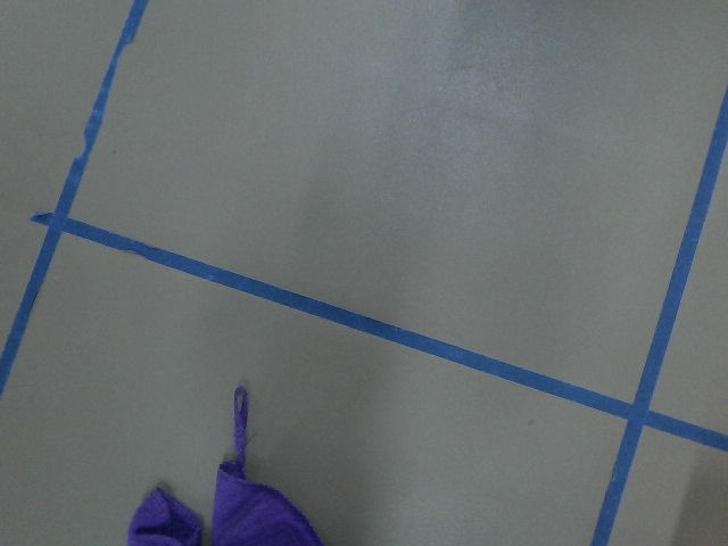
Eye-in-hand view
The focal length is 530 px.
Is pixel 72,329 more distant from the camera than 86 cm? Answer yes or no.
no

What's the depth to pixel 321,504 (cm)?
It's roughly 33.7 cm from the lens.

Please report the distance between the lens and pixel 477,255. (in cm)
Roughly 34.3 cm.

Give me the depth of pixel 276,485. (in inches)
Maybe 13.4 in.

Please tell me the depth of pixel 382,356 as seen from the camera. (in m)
It's roughly 0.341 m from the lens.

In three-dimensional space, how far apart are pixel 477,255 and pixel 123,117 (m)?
Roughly 0.257 m.

